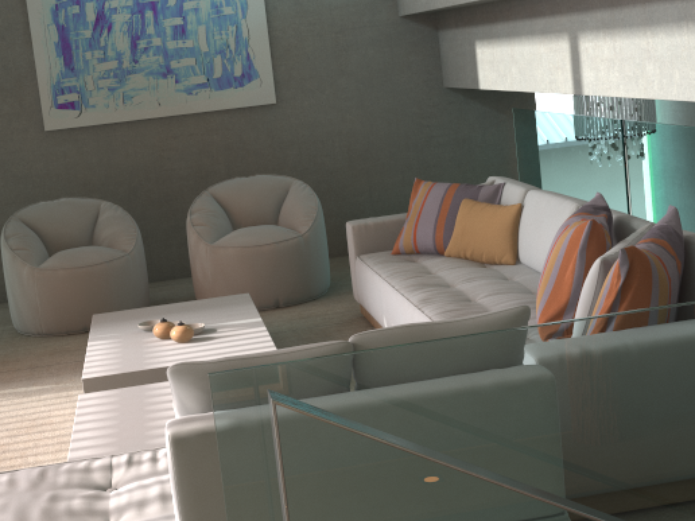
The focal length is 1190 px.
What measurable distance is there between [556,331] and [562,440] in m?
0.24

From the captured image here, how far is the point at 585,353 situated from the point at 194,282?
17.9 feet

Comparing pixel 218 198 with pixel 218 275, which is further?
pixel 218 198

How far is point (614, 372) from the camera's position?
2568 mm

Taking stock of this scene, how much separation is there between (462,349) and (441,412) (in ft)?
0.46

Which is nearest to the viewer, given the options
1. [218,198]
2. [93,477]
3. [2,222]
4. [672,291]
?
[93,477]

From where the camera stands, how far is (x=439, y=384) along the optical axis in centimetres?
250

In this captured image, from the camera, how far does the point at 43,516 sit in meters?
3.32

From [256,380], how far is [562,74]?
4.54m

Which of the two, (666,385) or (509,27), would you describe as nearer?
(666,385)

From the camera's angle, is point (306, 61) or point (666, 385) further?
point (306, 61)

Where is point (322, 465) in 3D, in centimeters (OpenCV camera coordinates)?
(-5, 42, 249)

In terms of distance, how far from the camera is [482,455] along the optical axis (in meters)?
2.55

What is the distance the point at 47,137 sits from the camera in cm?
867

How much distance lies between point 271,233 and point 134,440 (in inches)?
130

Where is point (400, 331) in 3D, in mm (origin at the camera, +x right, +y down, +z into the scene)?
(136, 182, 3074)

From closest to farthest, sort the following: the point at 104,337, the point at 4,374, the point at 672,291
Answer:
the point at 672,291 → the point at 104,337 → the point at 4,374

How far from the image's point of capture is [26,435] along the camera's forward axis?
18.0 feet

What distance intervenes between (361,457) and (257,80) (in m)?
6.62

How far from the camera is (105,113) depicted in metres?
8.68

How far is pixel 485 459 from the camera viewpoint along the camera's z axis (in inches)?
100

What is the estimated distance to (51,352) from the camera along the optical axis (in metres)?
7.07

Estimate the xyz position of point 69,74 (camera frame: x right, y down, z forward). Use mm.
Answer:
(-2035, -1360, 8596)
